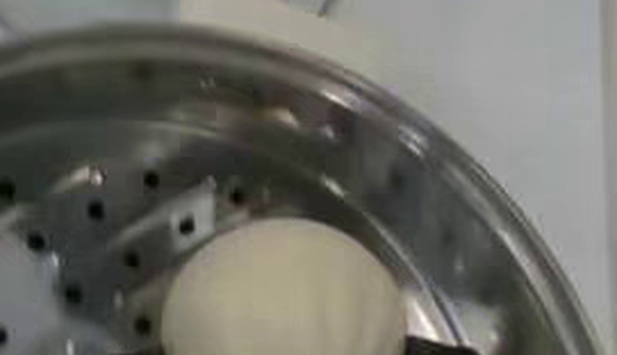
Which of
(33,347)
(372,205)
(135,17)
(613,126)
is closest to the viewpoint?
(33,347)

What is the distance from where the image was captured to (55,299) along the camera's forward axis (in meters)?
0.27

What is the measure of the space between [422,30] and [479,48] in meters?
0.05

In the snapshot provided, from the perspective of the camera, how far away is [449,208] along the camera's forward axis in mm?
273

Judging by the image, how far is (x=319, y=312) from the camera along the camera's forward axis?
0.771 ft

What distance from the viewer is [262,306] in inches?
9.22

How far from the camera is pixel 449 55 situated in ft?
1.80

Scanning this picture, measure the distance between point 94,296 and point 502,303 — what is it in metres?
0.15

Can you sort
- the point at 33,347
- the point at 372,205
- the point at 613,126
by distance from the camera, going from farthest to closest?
the point at 613,126, the point at 372,205, the point at 33,347

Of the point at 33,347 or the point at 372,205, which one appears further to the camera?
the point at 372,205

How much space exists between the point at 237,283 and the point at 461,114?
1.101 feet

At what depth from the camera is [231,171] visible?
299mm

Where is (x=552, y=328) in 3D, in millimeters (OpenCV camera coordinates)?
(85, 53, 270)

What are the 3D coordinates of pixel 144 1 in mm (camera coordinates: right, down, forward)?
(-104, -111, 469)

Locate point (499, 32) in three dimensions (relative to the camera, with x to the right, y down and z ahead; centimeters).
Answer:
(14.1, -10.8, 57.2)

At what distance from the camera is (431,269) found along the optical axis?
0.29 metres

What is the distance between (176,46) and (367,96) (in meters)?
0.07

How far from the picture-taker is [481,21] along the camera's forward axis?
56.8 centimetres

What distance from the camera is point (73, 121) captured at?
0.28 meters

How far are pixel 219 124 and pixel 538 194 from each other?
32.3 cm

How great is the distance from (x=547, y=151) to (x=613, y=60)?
4.36 inches

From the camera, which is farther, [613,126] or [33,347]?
[613,126]
